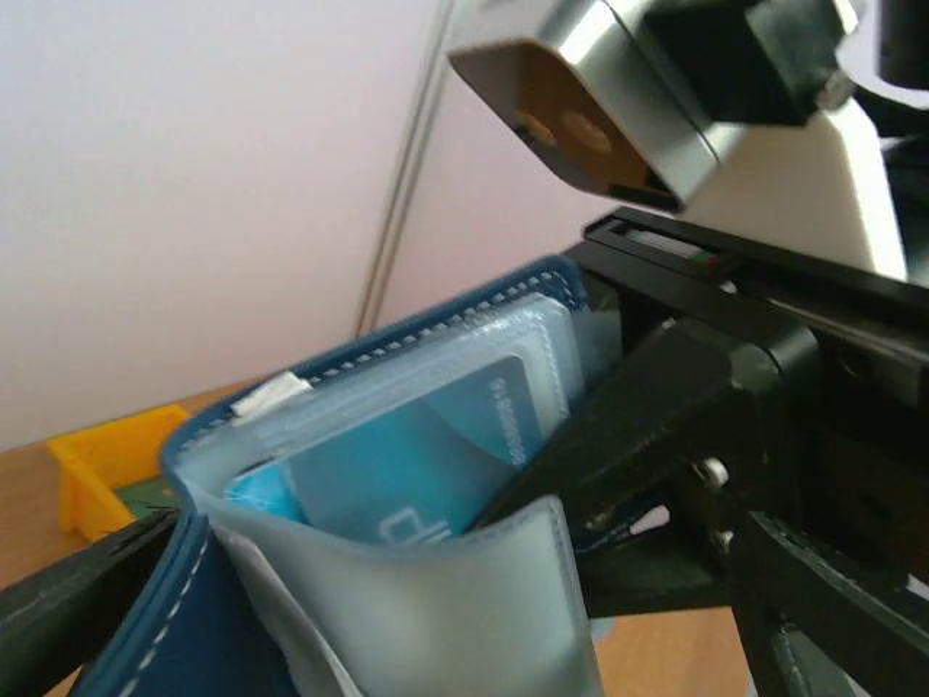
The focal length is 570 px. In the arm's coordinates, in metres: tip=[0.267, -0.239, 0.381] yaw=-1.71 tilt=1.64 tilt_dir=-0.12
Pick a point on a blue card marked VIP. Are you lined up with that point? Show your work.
Blue card marked VIP: pixel (404, 478)
Where the gripper would land if lowered straight down: (463, 545)
Offset right in the image ≈ -0.012 m
Offset up in the image ≈ 0.004 m
Image right, in the arm's axes = (cos(yaw), sin(yaw)) = (cos(-1.71), sin(-1.71)) = (-0.139, -0.990)
Image up, in the arm's axes = (-sin(yaw), cos(yaw)) = (0.990, -0.139)
Move = offset right × image right + offset up × image up = -0.012 × (-0.139, -0.990) + 0.004 × (0.990, -0.139) = (0.006, 0.011) m
Target = tip + move = (0.267, -0.239) + (0.006, 0.011) = (0.273, -0.228) m
Distance to move = √(0.006² + 0.011²) = 0.013 m
Lined up (within 0.02 m)? 0.013 < 0.02, so yes
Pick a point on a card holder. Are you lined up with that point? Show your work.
Card holder: pixel (192, 638)
Where the gripper would land if lowered straight down: (463, 545)
Offset right in the image ≈ -0.034 m
Offset up in the image ≈ -0.023 m
Image right, in the arm's axes = (cos(yaw), sin(yaw)) = (cos(-1.71), sin(-1.71)) = (-0.139, -0.990)
Image up, in the arm's axes = (-sin(yaw), cos(yaw)) = (0.990, -0.139)
Move = offset right × image right + offset up × image up = -0.034 × (-0.139, -0.990) + (-0.023) × (0.990, -0.139) = (-0.018, 0.037) m
Target = tip + move = (0.267, -0.239) + (-0.018, 0.037) = (0.249, -0.202) m
Distance to move = √((-0.018)² + 0.037²) = 0.041 m
Lined up (within 0.02 m)? 0.041 ≥ 0.02, so no
